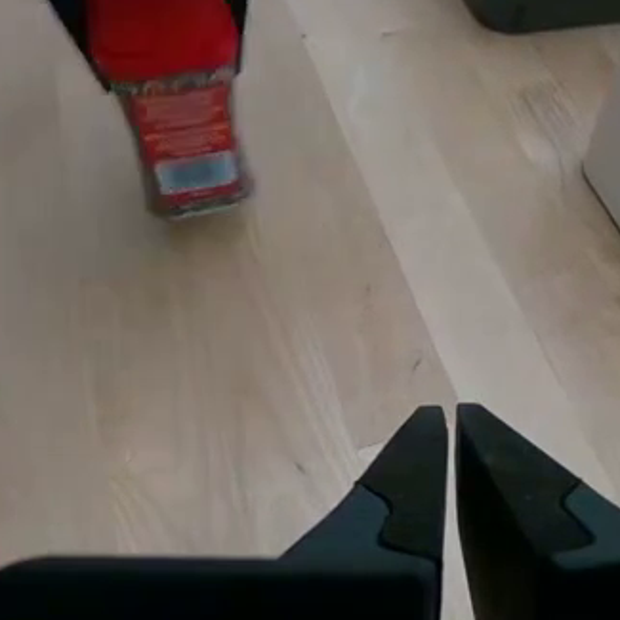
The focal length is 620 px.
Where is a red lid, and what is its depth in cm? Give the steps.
Pixel: (165, 33)
Edges: (90, 27), (235, 27)
Size in pixels = 235 - 90 = 145 px
Actual size ≈ 5.0 cm
Distance from the camera = focal length * actual size / size in pixels = 620 * 5.0 / 145 = 21.4 cm
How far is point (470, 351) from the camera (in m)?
0.276
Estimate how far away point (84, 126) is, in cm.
31.9
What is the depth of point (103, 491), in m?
0.229
